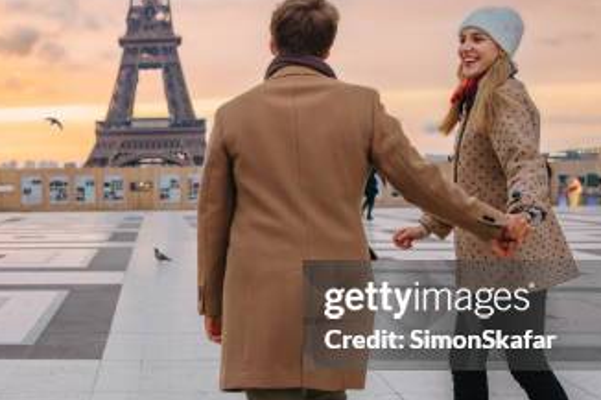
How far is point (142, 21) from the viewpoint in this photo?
62.7 meters

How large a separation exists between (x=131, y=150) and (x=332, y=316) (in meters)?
55.5

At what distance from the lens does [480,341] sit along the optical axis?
122 inches

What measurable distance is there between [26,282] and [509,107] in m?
7.09

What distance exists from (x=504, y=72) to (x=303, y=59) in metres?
0.95

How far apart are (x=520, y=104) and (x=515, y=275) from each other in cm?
59

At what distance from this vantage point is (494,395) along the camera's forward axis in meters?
4.77

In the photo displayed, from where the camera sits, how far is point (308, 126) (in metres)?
2.29

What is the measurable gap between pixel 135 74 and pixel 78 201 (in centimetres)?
3274

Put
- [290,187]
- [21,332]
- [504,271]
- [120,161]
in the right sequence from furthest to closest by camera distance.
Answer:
[120,161], [21,332], [504,271], [290,187]

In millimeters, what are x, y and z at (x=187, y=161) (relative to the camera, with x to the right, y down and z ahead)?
(-7810, -2674, 56662)

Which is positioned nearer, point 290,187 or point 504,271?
point 290,187

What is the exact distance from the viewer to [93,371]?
501 centimetres

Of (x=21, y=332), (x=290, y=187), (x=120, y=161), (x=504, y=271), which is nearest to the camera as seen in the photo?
(x=290, y=187)

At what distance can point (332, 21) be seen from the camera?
2.44 meters

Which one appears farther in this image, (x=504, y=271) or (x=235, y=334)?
(x=504, y=271)

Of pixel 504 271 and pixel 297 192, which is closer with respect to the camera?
pixel 297 192

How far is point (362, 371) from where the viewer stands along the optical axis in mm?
2421

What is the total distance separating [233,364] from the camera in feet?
7.53

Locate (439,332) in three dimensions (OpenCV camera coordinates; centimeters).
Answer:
(60, 58, 375)

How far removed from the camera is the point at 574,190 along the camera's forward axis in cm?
2939

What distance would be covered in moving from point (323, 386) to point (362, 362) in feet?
0.49

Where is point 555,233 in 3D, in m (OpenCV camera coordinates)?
(0.86, 0.11, 2.95)
